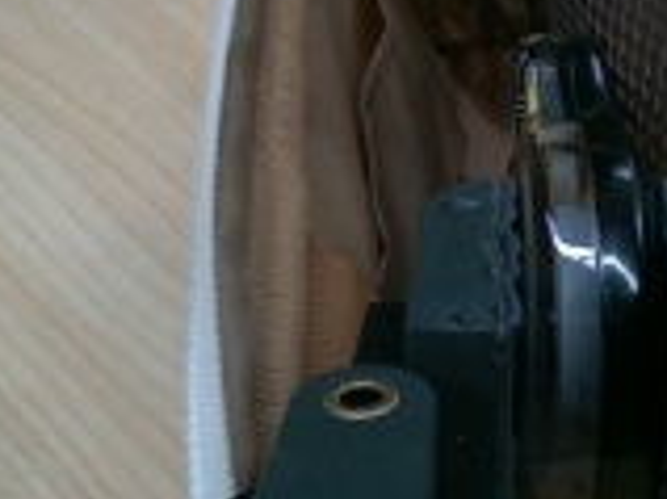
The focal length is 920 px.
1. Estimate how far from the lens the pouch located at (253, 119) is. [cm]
13.7
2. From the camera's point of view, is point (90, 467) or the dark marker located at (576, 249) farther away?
point (90, 467)
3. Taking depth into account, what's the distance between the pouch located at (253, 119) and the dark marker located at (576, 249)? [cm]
6.3
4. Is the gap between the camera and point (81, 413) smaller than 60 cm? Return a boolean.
True
